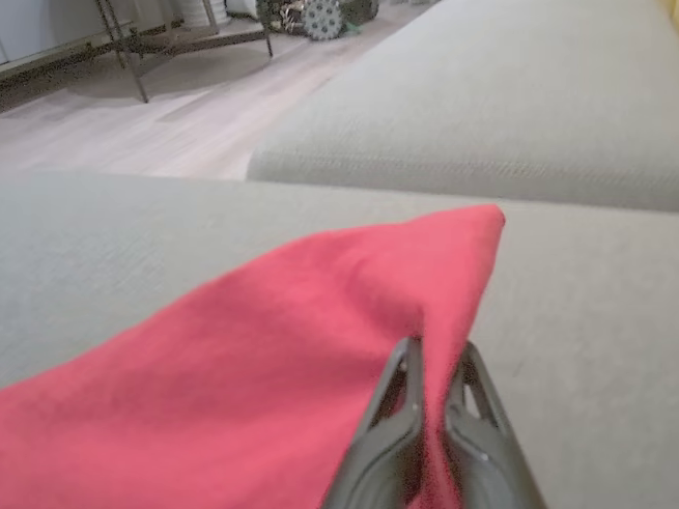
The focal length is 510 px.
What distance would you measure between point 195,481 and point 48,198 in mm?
403

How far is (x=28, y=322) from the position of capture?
0.999 feet

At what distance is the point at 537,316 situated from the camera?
0.235 m

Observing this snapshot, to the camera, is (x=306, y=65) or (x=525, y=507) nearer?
(x=525, y=507)

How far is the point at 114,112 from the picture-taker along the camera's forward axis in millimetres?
2079

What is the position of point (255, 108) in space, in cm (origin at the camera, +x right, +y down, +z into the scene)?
(-28.1, -50.3, 192.7)

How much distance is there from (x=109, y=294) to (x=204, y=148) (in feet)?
4.600

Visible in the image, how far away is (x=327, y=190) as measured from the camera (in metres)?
0.431

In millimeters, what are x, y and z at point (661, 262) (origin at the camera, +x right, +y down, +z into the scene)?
(179, 3, 262)

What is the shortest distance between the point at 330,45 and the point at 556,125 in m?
2.365

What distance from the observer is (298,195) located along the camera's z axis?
1.378ft

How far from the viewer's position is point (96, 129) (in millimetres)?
1948

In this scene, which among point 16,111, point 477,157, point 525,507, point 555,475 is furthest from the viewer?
point 16,111

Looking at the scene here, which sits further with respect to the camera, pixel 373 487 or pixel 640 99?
pixel 640 99

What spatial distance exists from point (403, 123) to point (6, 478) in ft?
1.635

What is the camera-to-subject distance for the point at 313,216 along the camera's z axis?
37.4 cm

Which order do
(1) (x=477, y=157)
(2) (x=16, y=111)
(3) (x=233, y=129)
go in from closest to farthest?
1. (1) (x=477, y=157)
2. (3) (x=233, y=129)
3. (2) (x=16, y=111)

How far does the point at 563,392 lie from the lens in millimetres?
193

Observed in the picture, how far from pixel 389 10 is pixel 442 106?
3040 millimetres

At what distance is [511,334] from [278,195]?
24.7cm

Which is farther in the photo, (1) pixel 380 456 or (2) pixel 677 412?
(2) pixel 677 412

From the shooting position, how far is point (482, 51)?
28.82 inches

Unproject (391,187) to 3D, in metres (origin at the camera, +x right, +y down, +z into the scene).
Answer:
(0.056, -0.071, 0.554)
